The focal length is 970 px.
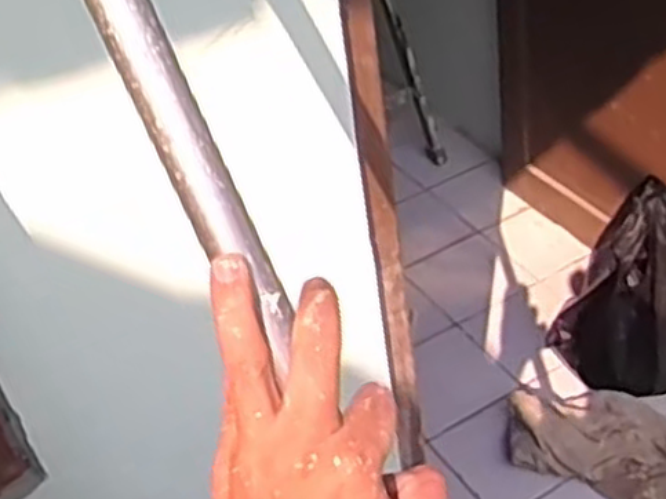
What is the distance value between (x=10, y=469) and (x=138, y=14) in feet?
1.866

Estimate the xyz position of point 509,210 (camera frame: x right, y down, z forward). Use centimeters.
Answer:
(40.2, -9.0, 218.0)

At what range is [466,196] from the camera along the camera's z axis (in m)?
2.247

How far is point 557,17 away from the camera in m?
1.835

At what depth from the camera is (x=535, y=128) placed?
6.690 ft

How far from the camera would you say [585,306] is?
169.0 centimetres

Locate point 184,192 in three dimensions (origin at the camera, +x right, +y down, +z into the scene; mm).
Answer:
(-58, -23, 392)

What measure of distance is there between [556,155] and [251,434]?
1.731 m

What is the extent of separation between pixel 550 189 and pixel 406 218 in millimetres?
338

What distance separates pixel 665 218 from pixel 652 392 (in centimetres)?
34.7

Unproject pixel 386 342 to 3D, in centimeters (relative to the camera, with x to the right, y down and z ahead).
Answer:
(5.5, 9.3, 97.3)

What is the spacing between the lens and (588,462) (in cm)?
158.1

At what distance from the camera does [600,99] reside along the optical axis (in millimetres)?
1828

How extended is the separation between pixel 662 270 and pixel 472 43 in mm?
958

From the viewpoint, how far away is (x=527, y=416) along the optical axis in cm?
164.3

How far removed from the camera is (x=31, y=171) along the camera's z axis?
2.315 ft

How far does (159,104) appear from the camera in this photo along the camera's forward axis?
15.18 inches

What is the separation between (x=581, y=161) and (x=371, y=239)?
3.818 ft
